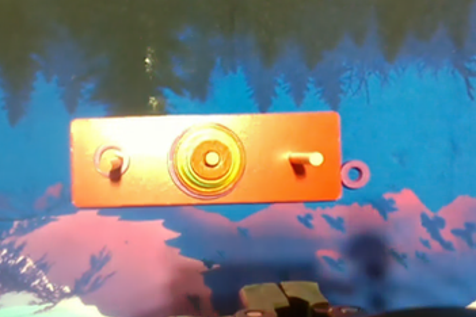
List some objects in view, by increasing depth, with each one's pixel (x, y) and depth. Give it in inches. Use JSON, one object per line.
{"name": "yellow ring", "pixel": [181, 170], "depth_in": 15.0}
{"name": "orange board with pegs", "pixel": [174, 160], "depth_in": 15.6}

